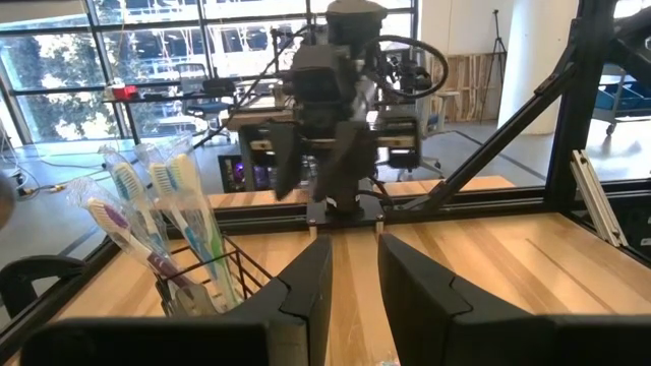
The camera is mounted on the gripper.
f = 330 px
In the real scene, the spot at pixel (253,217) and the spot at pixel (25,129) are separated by 4.9 m, point to point.
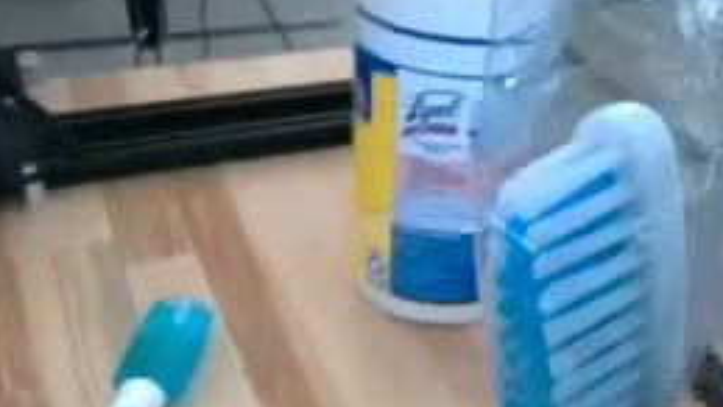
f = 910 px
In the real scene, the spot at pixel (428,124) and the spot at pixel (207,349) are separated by 0.2 m, point to point.
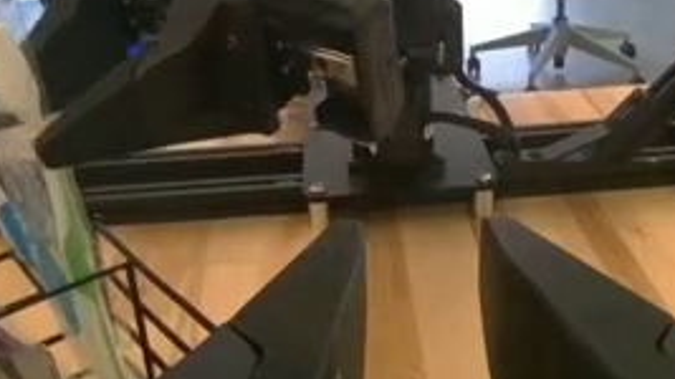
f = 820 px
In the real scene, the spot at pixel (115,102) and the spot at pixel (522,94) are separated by 0.5 m, point to point.
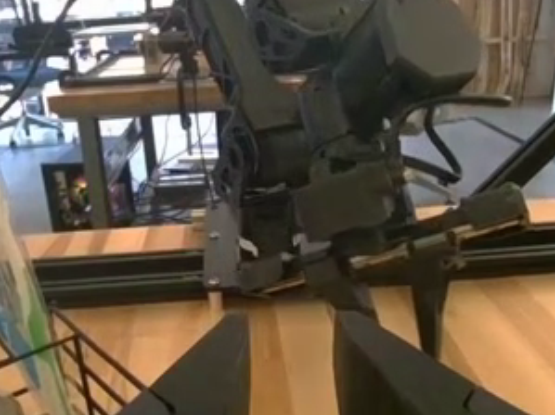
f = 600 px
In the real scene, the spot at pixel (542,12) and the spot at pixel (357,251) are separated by 4.4 m, point to point.
